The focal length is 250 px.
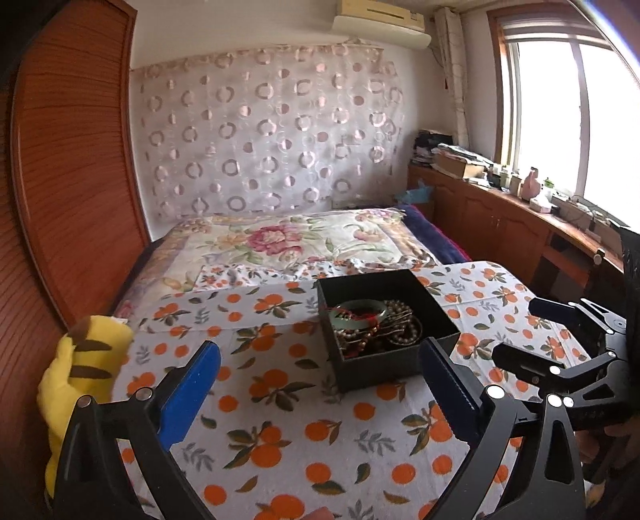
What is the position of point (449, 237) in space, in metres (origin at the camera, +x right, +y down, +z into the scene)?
(1.007, -0.272, 1.708)

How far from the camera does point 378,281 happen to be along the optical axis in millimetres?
315

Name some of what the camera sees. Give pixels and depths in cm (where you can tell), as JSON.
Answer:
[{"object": "cluttered wooden cabinet", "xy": [500, 208], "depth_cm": 117.2}, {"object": "yellow striped plush toy", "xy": [84, 360]}, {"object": "floral cover", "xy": [280, 240], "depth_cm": 113.5}, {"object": "black open box", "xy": [384, 362], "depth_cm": 20.8}, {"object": "pale green bangle", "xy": [360, 314]}, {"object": "orange-print cloth", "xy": [280, 404], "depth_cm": 21.6}]

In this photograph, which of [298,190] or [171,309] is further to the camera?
[298,190]

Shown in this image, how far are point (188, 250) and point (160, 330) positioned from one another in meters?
0.820

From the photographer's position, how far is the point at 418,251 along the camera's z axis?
101.8cm

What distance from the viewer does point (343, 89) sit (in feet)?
5.315

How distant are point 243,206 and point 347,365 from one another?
6.706 ft

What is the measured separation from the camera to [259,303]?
1.153 feet

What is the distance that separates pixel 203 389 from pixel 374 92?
229.4cm

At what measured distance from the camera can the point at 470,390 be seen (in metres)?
0.065

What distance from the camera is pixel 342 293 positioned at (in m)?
0.312

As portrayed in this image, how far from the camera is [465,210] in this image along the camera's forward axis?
149.5 centimetres

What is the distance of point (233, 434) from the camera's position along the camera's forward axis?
184 mm

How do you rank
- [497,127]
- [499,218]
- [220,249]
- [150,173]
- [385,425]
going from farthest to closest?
[150,173] > [497,127] > [499,218] > [220,249] > [385,425]

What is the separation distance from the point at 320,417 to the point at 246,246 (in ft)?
3.255

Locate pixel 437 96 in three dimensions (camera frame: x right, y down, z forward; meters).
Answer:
(1.139, -1.699, 1.722)

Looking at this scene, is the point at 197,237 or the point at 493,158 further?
the point at 493,158
